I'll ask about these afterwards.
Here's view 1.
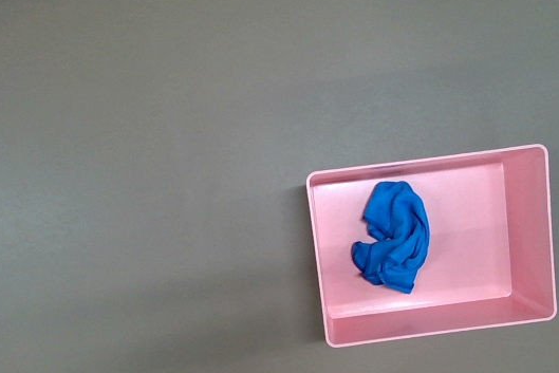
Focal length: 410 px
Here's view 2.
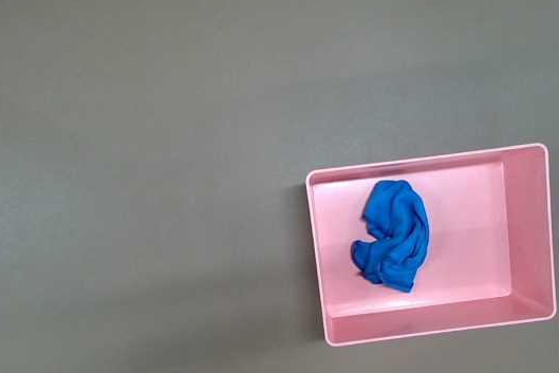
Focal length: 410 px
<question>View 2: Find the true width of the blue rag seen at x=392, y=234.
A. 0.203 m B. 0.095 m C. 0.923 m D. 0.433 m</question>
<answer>B</answer>
